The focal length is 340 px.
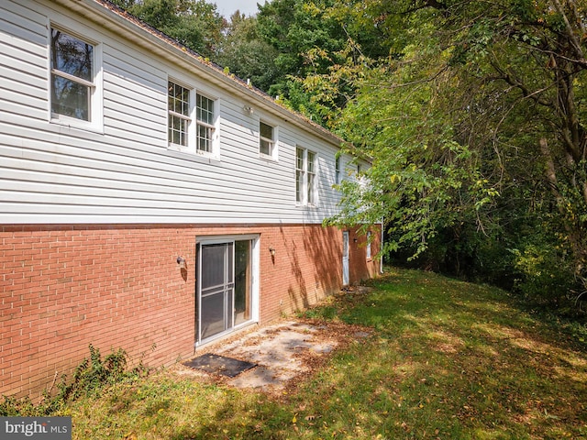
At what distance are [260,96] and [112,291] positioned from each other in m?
5.83

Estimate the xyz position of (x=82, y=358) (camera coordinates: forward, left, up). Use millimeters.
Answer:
(4977, 3085, -2027)

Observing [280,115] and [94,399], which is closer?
[94,399]

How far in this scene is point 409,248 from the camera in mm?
26172

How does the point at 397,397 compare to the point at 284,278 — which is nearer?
the point at 397,397

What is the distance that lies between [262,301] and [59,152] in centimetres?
624

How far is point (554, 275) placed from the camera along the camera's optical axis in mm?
11125

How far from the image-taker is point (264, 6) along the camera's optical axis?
2889 cm

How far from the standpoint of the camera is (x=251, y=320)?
925cm

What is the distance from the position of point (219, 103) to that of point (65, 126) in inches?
142

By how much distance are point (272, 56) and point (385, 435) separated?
28948 mm

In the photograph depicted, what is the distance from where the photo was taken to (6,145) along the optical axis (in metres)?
4.14

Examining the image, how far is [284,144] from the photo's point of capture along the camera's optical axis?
10531mm

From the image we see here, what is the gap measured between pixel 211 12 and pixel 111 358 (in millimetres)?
34147

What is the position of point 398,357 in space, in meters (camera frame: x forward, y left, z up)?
(7.54, -2.32, -3.05)

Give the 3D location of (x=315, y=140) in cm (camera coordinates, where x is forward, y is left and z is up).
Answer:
(1242, -78, 289)

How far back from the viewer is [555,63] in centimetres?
642

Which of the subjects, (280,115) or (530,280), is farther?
(530,280)

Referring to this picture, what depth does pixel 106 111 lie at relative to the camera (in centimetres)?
530

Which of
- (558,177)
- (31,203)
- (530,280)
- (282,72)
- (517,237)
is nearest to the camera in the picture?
(31,203)

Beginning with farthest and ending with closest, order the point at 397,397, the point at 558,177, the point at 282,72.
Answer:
the point at 282,72, the point at 558,177, the point at 397,397

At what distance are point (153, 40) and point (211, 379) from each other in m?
5.95

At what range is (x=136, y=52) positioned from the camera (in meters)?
5.82
